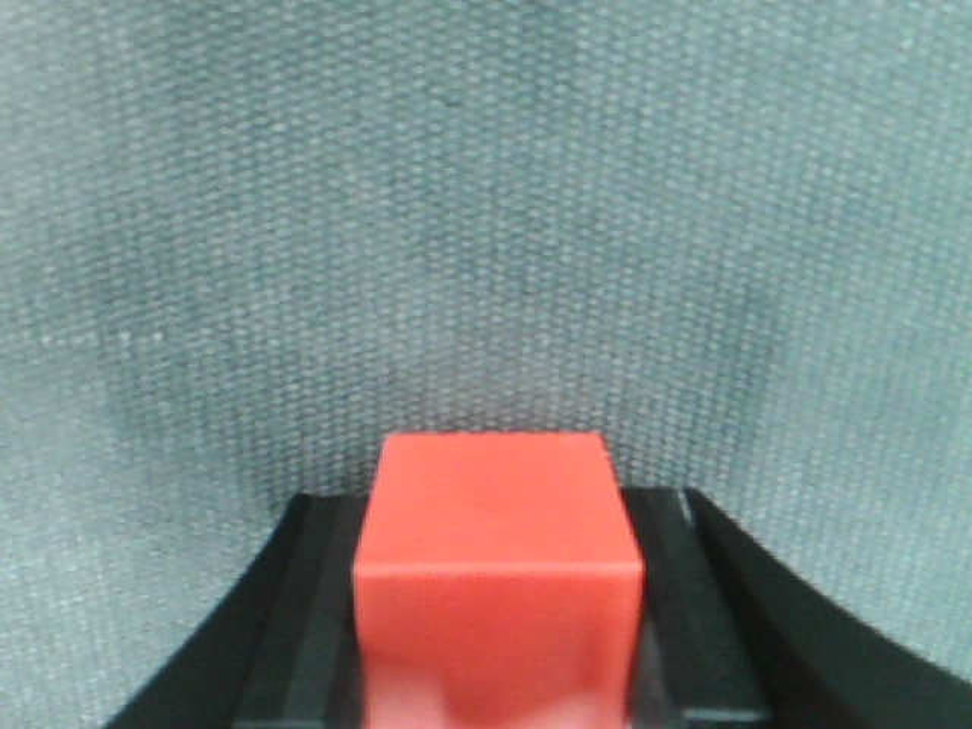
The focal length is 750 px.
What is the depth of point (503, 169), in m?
0.10
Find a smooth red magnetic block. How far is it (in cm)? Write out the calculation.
Location: (501, 570)
Endpoints: (354, 580), (643, 580)
Size in the image = 643 - 354 = 289 px
True size ≈ 3.2 cm
Distance = focal length · true size / size in the image = 750 · 3.2 / 289 = 8.3 cm
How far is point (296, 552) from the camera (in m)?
0.10
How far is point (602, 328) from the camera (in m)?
0.11
